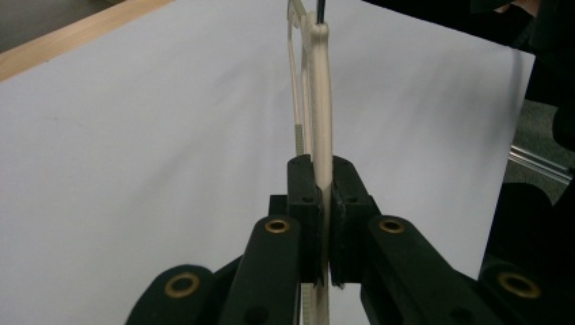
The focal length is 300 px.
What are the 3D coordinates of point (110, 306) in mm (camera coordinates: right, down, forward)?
(-120, 97, 197)

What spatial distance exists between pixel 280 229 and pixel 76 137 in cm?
29.4

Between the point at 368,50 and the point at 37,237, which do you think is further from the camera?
the point at 368,50

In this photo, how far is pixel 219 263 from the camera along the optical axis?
218 mm

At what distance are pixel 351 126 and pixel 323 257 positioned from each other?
238 millimetres

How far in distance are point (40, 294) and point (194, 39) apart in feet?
1.060

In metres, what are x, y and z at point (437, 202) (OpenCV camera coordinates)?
(0.131, 0.035, 0.258)

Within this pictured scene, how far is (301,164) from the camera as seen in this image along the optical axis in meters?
0.108

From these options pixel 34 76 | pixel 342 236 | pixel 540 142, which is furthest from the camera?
pixel 540 142

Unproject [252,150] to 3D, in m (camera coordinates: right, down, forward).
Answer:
(-0.034, -0.011, 0.284)

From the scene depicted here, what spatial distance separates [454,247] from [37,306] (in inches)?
11.98

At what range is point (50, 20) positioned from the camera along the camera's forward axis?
58.29 inches

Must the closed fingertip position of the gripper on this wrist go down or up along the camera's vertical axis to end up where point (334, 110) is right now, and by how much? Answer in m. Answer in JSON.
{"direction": "up", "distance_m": 0.065}

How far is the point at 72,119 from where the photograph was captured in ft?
0.973

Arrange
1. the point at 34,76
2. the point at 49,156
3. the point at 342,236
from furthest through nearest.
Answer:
1. the point at 34,76
2. the point at 49,156
3. the point at 342,236

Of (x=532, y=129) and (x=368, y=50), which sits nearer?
(x=368, y=50)

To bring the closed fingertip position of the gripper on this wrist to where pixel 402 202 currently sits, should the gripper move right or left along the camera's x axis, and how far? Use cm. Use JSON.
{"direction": "right", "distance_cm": 9.0}

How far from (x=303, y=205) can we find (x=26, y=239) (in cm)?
25.2

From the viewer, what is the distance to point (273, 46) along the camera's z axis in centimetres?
39.3

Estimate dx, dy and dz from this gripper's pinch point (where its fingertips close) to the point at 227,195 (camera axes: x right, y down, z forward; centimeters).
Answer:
(-6.2, 2.1, 14.0)

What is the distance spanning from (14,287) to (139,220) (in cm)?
8.6

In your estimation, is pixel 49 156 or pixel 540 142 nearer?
pixel 49 156

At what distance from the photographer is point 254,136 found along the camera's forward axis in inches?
11.65

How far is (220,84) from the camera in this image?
0.341 meters

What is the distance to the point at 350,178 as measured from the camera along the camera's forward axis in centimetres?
9.3

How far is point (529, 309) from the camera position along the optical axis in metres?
0.052

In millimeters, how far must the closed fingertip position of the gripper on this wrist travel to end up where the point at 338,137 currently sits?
194
